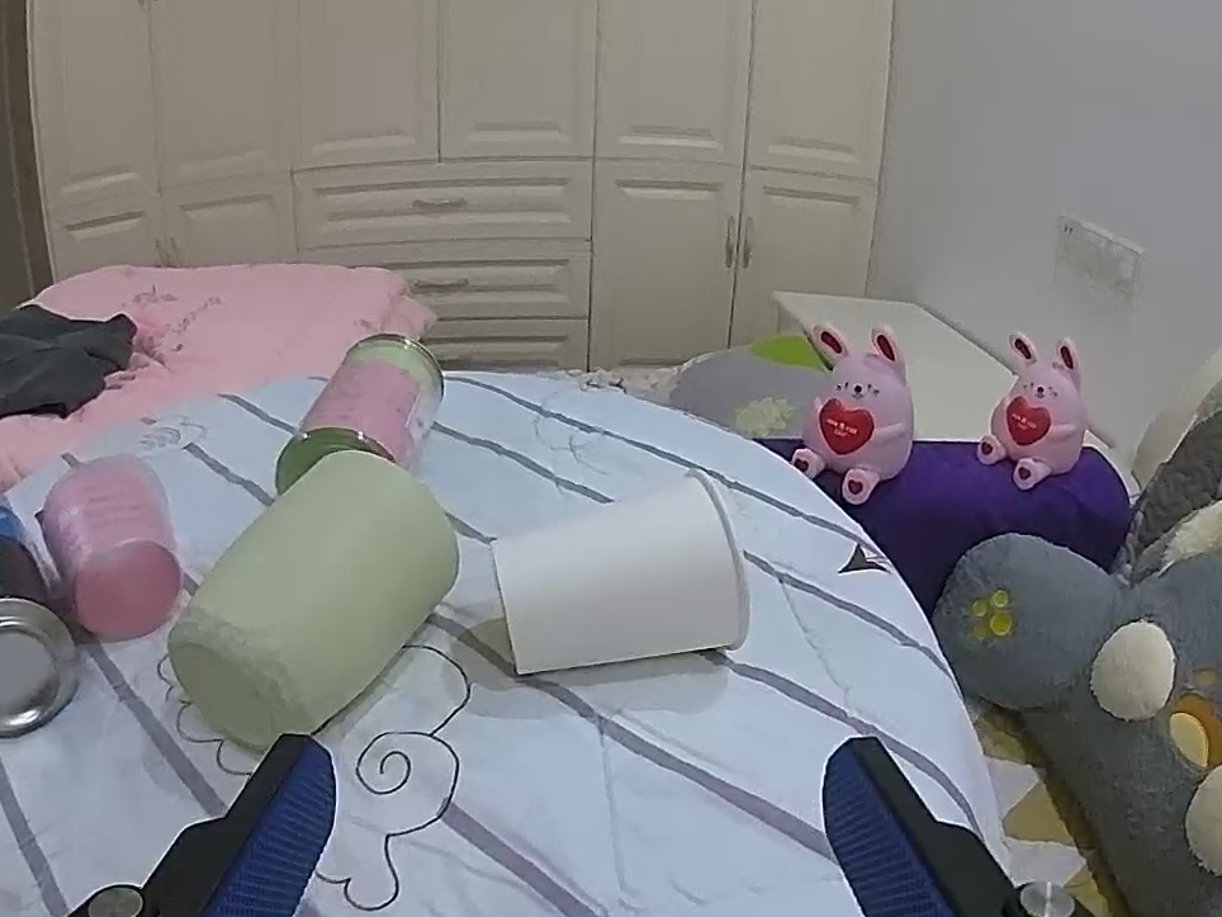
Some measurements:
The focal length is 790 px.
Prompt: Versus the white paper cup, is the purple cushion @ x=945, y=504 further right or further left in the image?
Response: right

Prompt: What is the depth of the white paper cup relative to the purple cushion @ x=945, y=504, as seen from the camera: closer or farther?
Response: closer

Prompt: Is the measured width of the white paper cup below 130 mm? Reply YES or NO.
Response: YES

